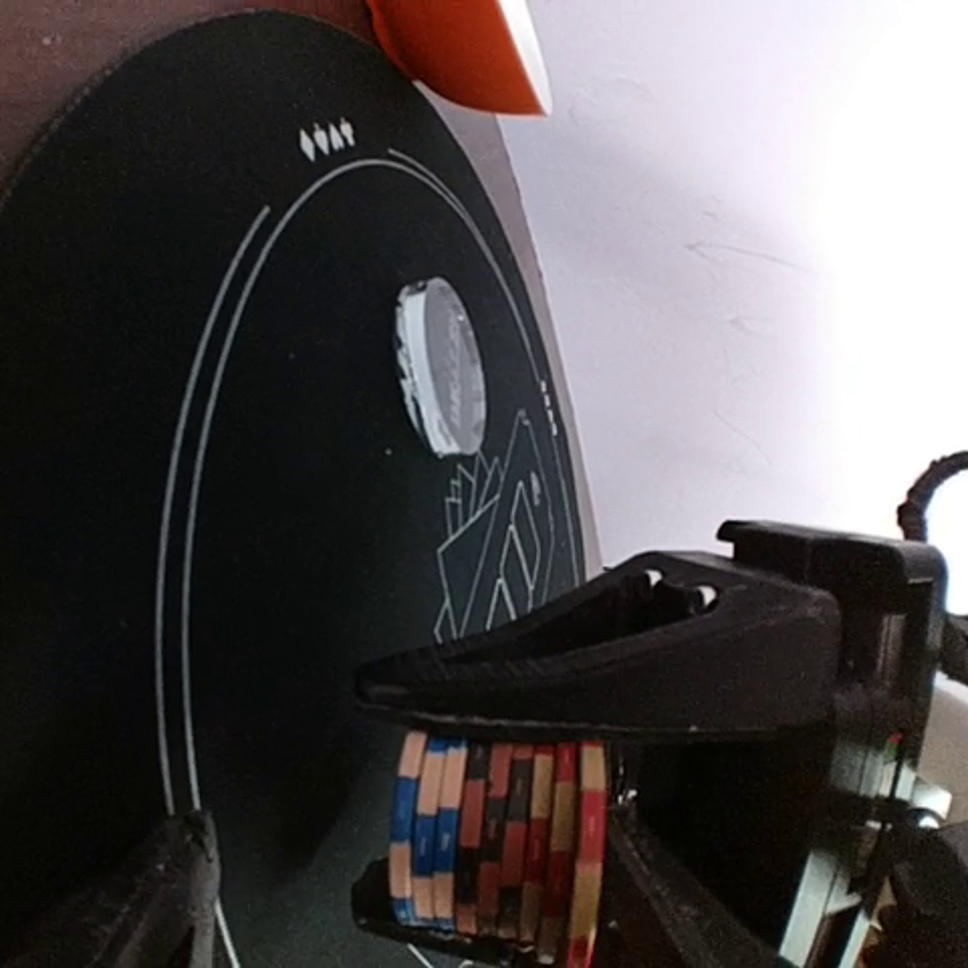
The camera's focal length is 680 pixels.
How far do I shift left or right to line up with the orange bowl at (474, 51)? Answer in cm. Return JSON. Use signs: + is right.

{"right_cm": 2.6}

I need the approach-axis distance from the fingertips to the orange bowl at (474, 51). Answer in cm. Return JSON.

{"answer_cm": 19.9}

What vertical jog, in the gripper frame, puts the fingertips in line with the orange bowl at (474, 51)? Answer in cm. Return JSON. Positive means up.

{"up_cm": 14.9}

